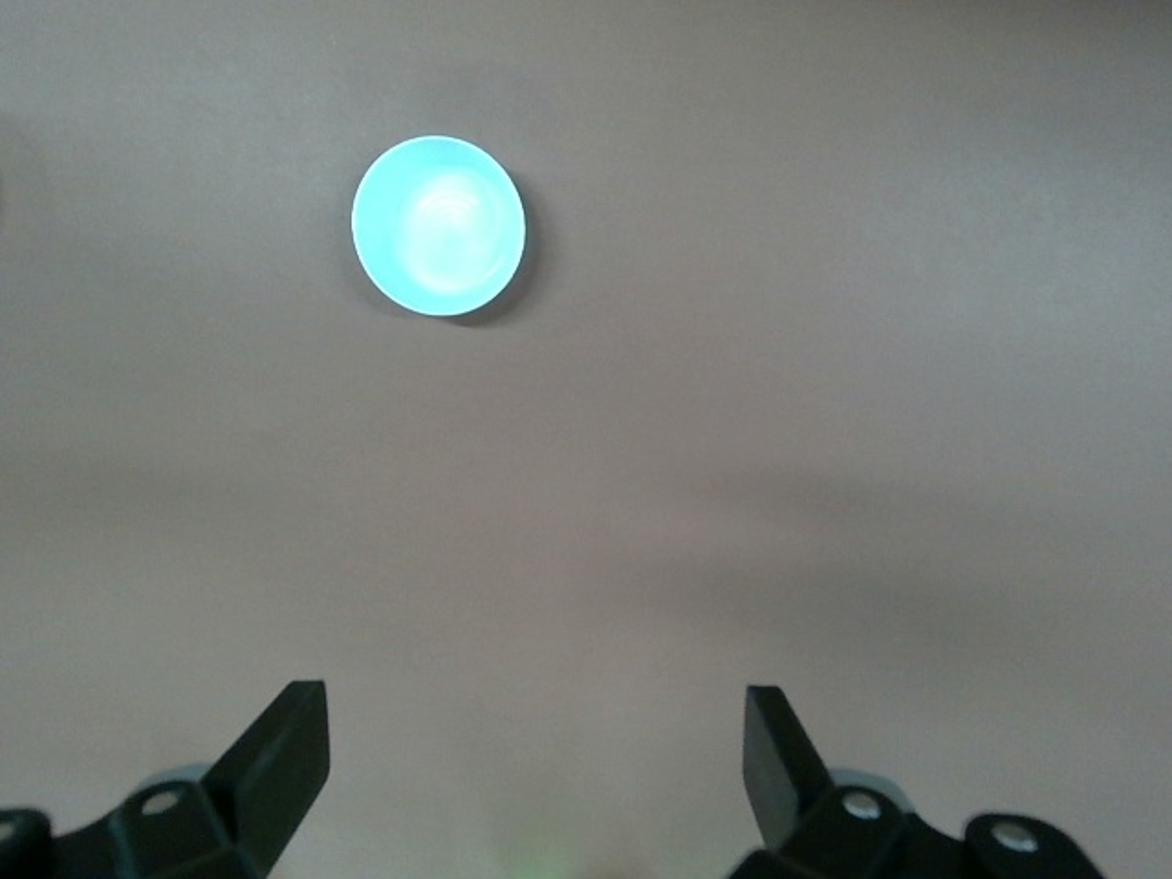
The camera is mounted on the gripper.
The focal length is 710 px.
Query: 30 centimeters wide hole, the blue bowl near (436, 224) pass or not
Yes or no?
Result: yes
